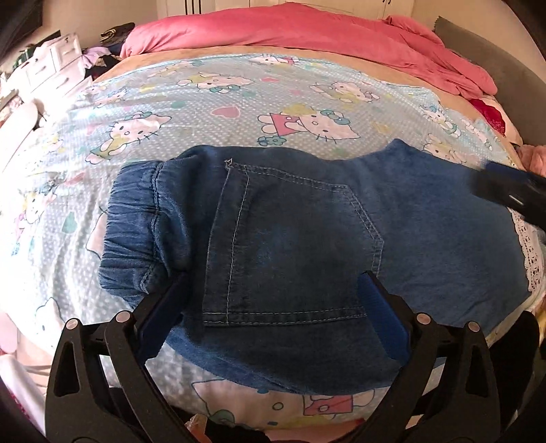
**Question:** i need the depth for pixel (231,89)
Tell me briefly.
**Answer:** 0.275 m, roughly.

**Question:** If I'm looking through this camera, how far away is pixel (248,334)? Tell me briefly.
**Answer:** Looks like 0.092 m.

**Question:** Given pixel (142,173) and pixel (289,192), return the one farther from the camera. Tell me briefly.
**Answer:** Pixel (289,192).

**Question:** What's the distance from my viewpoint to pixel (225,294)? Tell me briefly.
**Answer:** Depth: 0.099 m.

